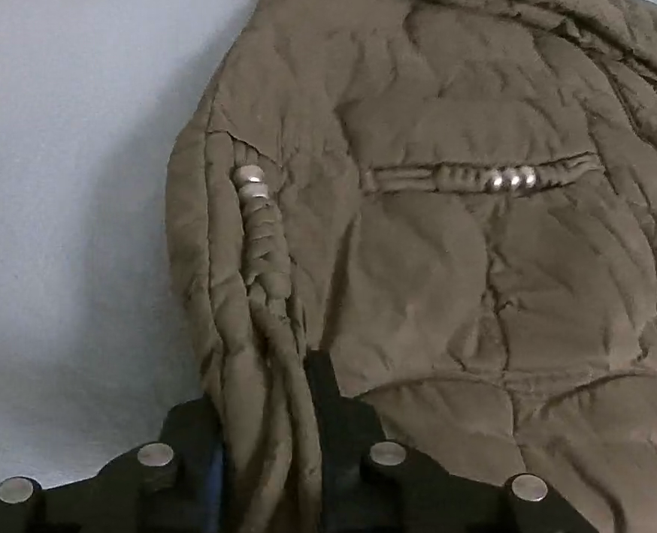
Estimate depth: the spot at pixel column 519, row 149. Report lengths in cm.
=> 20.6 centimeters
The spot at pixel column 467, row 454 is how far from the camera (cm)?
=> 13.1 centimeters
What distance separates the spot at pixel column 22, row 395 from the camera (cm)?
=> 14.5 centimeters
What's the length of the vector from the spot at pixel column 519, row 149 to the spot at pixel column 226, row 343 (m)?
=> 0.169 meters
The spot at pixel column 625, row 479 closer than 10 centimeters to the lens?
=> no
